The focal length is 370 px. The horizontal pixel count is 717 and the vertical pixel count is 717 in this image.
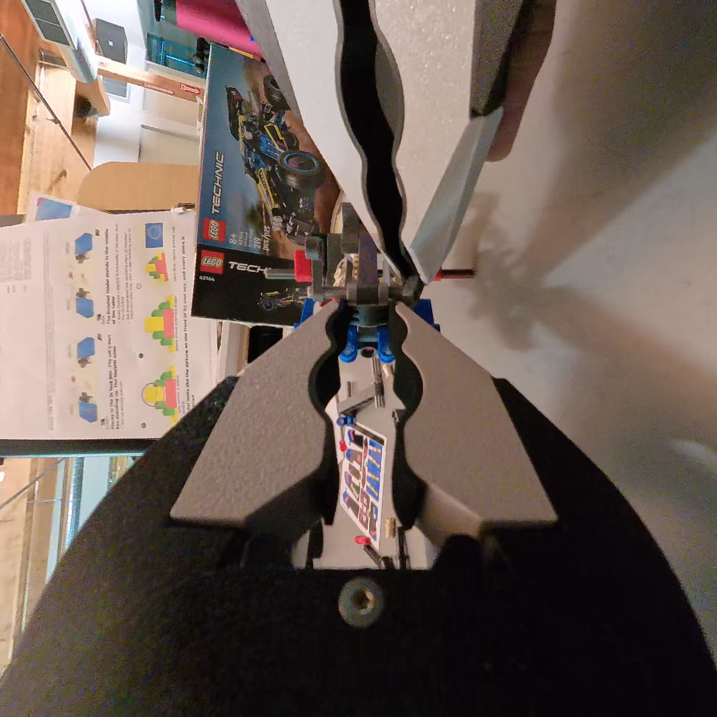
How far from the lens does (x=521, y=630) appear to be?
0.048 metres

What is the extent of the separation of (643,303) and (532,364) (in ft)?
0.147

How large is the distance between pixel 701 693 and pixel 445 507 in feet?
0.120

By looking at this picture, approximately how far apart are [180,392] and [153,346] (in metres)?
0.067

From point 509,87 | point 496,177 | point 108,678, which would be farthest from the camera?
point 496,177

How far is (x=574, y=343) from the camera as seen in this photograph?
130 millimetres

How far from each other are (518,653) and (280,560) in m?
0.034

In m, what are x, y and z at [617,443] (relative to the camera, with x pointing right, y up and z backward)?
(0.080, -0.026, -0.115)

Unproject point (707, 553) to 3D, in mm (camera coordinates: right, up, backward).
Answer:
(87, -48, -93)

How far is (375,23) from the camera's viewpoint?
0.084 metres

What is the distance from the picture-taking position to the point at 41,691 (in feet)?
0.156

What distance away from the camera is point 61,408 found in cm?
48.7

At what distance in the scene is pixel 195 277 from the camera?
35.3 cm

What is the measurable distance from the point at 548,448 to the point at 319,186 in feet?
1.262

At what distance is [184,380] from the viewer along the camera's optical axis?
1.523 ft

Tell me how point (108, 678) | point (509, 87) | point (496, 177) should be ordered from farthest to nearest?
point (496, 177) > point (509, 87) > point (108, 678)

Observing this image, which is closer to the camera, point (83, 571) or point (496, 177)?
point (83, 571)

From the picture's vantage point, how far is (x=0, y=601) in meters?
5.118

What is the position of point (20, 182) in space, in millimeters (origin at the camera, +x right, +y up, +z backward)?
(-3953, 2086, -4375)

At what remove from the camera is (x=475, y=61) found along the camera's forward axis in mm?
77

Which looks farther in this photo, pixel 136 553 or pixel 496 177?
pixel 496 177

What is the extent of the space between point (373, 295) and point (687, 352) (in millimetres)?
95

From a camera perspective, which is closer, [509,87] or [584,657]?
[584,657]
